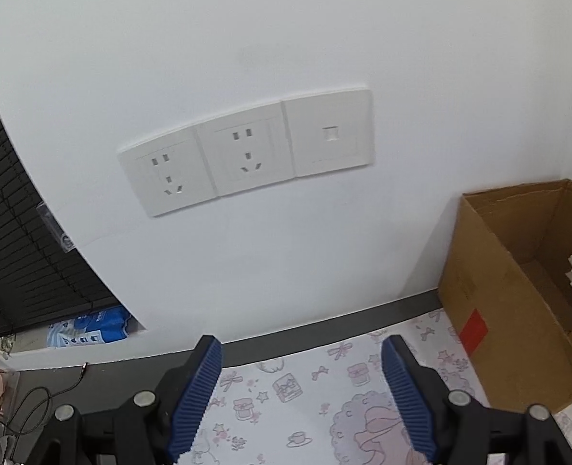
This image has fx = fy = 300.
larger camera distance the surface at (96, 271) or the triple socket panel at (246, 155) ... The surface at (96, 271).
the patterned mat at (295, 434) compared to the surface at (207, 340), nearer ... The surface at (207, 340).
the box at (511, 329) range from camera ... 10.3 in.
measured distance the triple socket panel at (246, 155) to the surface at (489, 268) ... 12.3 in.
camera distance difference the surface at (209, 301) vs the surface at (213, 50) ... 8.0 in.
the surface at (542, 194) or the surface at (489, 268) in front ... The surface at (489, 268).
